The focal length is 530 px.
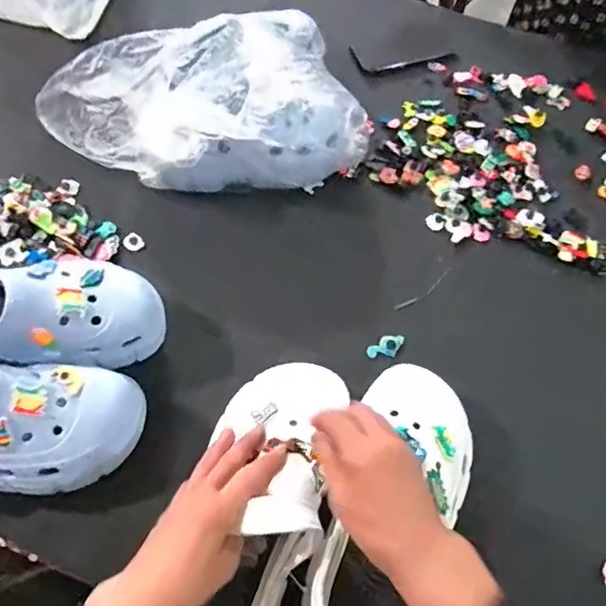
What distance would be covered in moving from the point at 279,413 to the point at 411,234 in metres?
0.317

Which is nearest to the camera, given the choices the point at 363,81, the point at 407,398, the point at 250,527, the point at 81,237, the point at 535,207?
the point at 250,527

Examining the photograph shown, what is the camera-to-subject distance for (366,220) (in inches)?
27.24

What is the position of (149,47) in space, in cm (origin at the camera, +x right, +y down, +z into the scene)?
(-21.2, -35.4, 72.9)

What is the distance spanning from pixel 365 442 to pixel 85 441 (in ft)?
0.884

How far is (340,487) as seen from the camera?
1.202ft

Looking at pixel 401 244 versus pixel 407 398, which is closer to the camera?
pixel 407 398

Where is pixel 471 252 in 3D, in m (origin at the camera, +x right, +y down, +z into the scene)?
(0.218, -0.065, 0.679)

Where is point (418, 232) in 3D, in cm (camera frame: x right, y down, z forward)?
(15.0, -9.1, 68.1)

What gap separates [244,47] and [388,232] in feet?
0.981

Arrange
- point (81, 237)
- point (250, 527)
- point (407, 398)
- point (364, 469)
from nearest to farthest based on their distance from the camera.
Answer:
1. point (364, 469)
2. point (250, 527)
3. point (407, 398)
4. point (81, 237)

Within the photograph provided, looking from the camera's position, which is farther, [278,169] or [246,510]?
[278,169]

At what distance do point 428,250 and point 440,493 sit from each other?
0.319 meters

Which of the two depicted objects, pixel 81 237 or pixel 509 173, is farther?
pixel 509 173

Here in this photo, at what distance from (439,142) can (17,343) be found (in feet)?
1.945

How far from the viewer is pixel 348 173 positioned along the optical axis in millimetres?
719

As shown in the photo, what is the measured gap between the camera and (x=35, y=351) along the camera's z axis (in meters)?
0.513

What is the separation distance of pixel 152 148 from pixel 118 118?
0.408ft

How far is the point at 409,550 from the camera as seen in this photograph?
335 millimetres

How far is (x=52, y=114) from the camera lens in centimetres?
73.0

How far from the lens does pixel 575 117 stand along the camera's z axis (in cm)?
78.9

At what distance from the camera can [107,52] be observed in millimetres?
725

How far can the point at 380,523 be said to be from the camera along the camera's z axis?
34.2 centimetres
